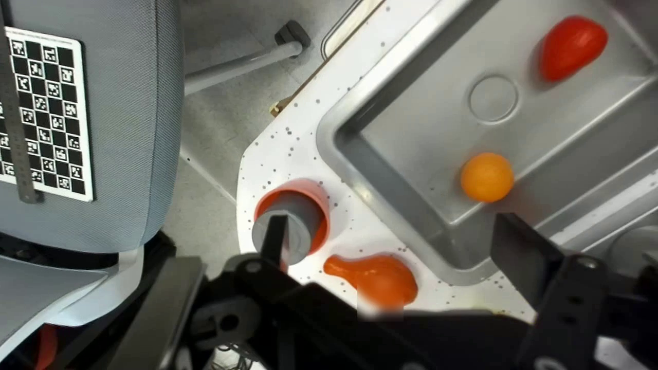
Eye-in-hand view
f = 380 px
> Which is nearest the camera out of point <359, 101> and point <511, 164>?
Point <359, 101>
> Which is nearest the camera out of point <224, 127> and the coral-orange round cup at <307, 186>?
The coral-orange round cup at <307, 186>
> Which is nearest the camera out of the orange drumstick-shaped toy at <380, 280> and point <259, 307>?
Point <259, 307>
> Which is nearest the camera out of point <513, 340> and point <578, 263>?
Point <513, 340>
